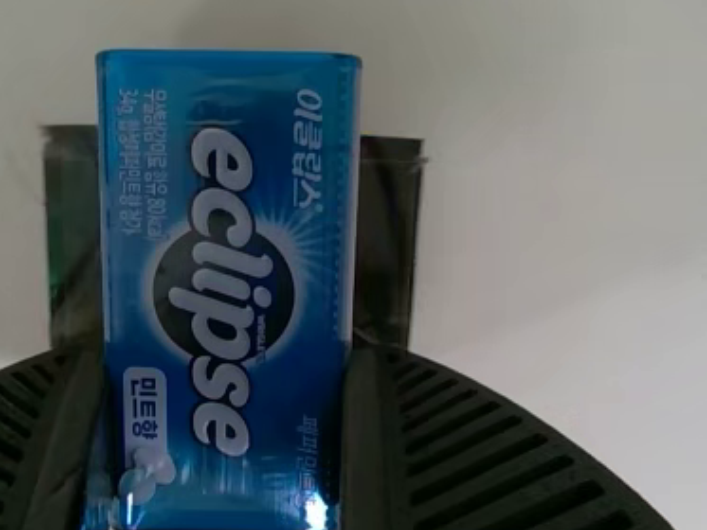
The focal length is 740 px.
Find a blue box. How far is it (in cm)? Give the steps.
Location: (228, 150)
Endpoints: (105, 295), (351, 295)
Size in pixels = 351 - 105 = 246 px
True size ~ 3.8 cm
Distance from the camera = focal length * true size / size in pixels = 740 * 3.8 / 246 = 11.4 cm
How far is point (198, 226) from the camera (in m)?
0.11
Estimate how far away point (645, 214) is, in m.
0.14
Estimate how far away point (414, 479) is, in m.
0.09
